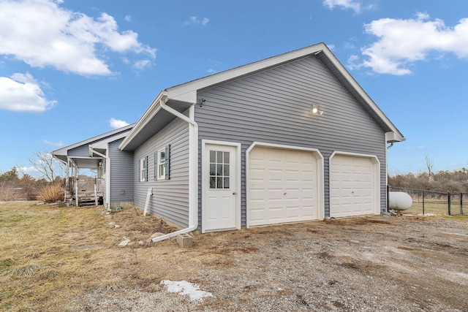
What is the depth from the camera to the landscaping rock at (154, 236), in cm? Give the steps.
Opposite edges: (146, 241), (163, 233)
True span parallel to the image plane ≈ 37.3 cm
Span in the image = sqrt((163 - 146)^2 + (241 - 233)^2) = 19 px
Focal length ≈ 250 px
Depth = focal length * true span / span in the image = 250 * 37.3 / 19 = 490.8 cm
